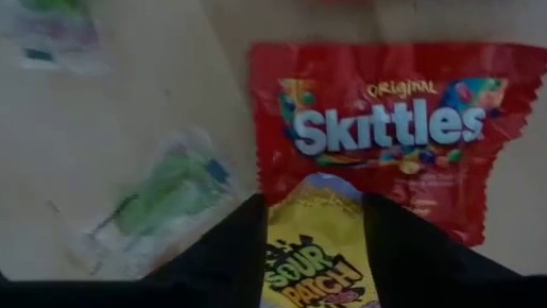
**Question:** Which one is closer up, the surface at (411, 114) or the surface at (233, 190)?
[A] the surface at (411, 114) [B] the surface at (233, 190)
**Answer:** A

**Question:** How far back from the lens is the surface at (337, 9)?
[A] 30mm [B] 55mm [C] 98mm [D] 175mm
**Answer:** C

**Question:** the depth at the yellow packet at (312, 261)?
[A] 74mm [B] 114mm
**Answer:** B

